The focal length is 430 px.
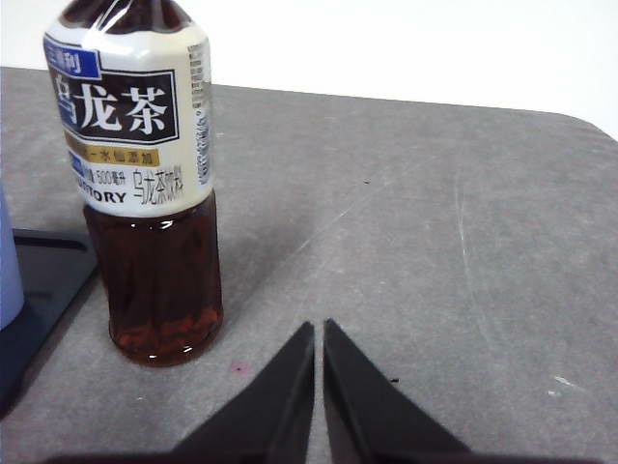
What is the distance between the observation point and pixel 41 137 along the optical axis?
1.509 feet

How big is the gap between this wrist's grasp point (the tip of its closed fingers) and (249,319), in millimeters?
163

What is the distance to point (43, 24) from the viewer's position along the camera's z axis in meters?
0.619

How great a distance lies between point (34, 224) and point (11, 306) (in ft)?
0.361

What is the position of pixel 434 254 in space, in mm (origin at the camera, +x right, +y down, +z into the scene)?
(96, 20, 356)

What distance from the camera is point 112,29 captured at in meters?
0.153

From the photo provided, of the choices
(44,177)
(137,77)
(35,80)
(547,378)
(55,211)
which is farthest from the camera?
(35,80)

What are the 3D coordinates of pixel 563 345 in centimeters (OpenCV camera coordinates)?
(16.1, 7.5, 28.5)

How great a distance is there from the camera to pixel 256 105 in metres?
0.608

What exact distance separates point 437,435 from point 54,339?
24.9 cm

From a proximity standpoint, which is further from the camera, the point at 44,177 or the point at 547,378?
the point at 44,177

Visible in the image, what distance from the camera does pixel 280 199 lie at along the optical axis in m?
0.405

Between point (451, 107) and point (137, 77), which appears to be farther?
point (451, 107)

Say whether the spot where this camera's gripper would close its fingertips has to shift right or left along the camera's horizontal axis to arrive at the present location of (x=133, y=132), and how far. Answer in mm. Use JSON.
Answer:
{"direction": "left", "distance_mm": 71}

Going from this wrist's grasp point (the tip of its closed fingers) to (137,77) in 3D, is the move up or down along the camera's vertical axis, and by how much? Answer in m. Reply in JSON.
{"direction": "up", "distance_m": 0.085}

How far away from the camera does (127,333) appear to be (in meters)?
0.231

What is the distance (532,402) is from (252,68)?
0.580m

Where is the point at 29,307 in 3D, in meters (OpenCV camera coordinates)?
(-0.173, 0.047, 0.263)

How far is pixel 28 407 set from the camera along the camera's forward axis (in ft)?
0.706

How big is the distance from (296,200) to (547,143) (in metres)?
0.386

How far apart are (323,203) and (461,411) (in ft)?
0.724

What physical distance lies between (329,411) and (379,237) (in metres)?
0.267

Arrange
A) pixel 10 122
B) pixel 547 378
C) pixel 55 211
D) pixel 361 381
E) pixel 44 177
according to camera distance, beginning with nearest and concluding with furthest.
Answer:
pixel 361 381
pixel 547 378
pixel 55 211
pixel 44 177
pixel 10 122

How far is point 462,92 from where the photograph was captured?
673 millimetres

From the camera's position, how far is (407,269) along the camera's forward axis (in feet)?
1.104

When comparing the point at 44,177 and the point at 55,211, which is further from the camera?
the point at 44,177

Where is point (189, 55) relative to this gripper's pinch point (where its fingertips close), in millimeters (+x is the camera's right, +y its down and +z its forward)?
(-49, -96, 44)
